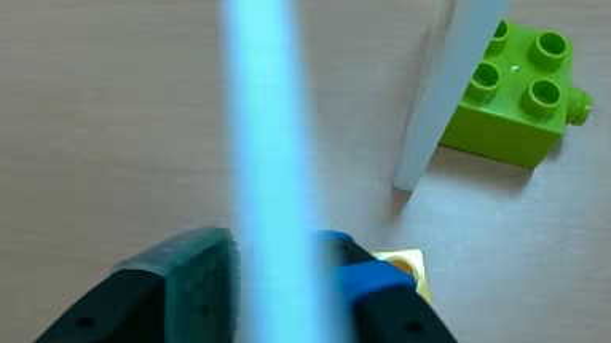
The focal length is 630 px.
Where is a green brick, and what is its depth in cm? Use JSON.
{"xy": [511, 99], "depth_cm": 16.6}
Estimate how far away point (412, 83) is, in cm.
19.4
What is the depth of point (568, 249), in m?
0.176
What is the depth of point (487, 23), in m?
0.113
